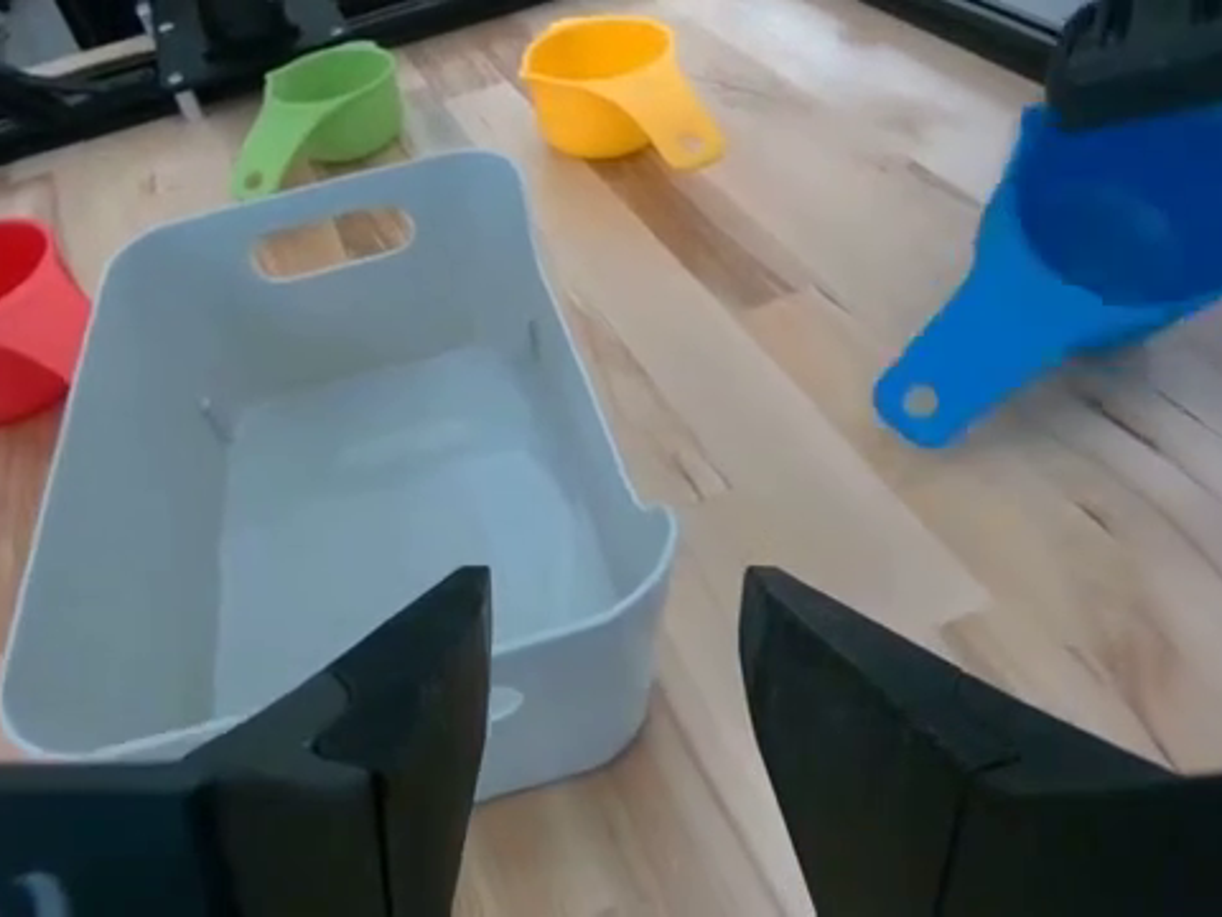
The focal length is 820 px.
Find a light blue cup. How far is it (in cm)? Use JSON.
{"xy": [1134, 217], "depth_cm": 27.6}
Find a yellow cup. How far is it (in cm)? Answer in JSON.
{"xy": [614, 98], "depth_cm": 38.1}
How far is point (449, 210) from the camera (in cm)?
29.1
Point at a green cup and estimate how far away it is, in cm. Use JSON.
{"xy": [332, 103], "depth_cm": 43.0}
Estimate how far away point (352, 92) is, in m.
0.43
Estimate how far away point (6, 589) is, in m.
0.29
